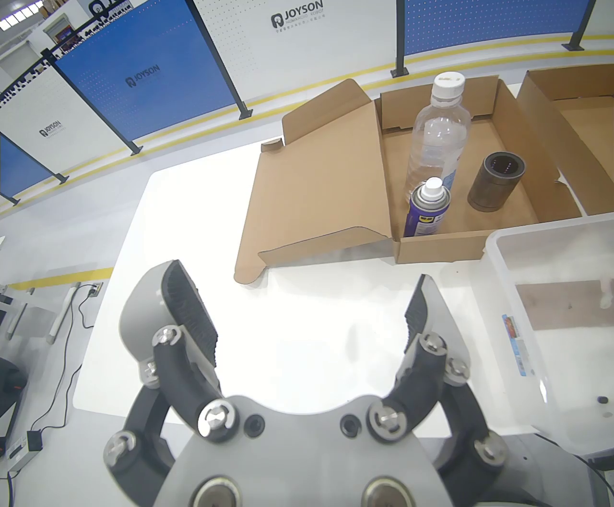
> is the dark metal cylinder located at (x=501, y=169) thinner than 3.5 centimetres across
nope
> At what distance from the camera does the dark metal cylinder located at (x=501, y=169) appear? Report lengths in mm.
About 299 millimetres from the camera.
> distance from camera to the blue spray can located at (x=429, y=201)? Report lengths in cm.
Somewhere near 26.0 centimetres.
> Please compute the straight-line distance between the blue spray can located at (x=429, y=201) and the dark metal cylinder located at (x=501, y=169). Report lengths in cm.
Roughly 14.6 centimetres in a straight line.
